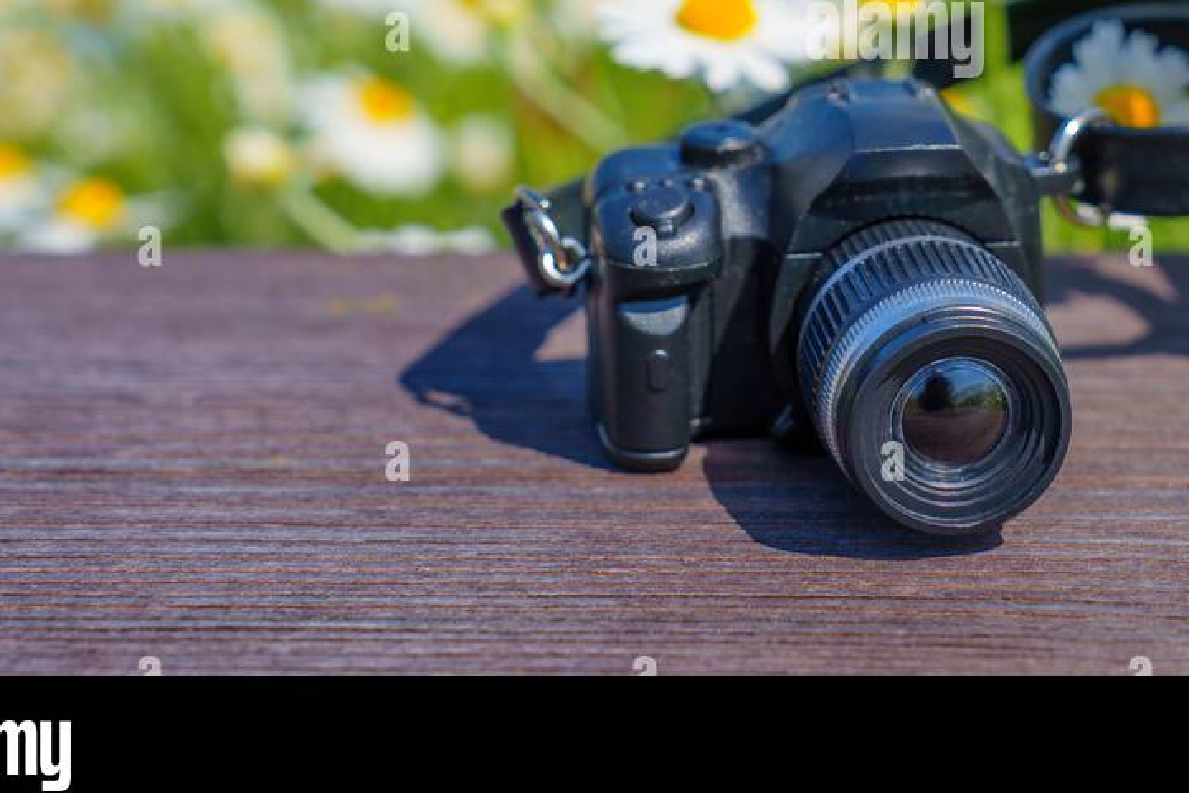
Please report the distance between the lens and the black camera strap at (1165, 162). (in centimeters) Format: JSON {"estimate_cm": 30}
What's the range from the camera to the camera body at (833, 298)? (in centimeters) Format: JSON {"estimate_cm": 28}
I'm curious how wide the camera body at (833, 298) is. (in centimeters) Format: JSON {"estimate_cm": 5}
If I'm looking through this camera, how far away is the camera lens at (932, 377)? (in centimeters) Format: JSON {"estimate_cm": 27}
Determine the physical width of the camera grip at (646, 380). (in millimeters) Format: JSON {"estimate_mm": 10}
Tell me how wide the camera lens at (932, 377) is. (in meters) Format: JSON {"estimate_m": 0.02}
